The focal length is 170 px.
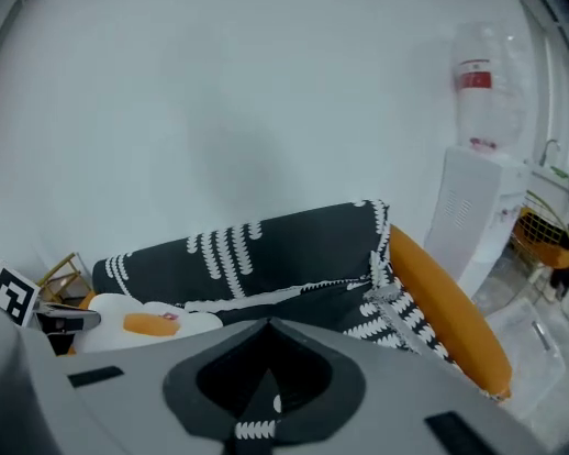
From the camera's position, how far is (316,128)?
47.3cm

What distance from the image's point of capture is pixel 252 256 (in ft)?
1.906

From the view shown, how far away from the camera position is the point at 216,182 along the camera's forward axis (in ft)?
1.742

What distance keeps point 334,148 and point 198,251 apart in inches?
23.67

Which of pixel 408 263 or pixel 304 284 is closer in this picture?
pixel 408 263

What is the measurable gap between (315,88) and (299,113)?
3.61 inches

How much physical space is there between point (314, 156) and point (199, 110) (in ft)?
1.266

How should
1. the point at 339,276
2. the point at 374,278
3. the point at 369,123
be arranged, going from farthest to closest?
the point at 339,276 > the point at 374,278 > the point at 369,123

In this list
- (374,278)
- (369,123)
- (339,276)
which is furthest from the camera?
(339,276)

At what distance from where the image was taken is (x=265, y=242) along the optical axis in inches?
22.58

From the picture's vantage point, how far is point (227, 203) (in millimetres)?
569

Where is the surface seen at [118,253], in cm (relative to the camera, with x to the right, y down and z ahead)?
(-85.9, 12.1, 62.0)

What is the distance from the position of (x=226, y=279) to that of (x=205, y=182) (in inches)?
14.43

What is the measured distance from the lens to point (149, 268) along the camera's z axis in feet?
1.933

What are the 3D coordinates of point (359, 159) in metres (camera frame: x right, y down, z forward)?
(0.257, -0.231, 0.530)

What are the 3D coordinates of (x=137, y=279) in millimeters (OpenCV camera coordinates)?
(-693, 240, 597)

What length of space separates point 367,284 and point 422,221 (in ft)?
1.409

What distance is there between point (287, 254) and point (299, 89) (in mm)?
528

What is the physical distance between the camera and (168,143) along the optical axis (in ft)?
1.457

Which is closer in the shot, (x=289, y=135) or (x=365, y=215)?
(x=289, y=135)

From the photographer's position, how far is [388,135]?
49.1cm

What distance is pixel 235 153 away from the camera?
19.31 inches

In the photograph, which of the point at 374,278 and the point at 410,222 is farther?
the point at 410,222
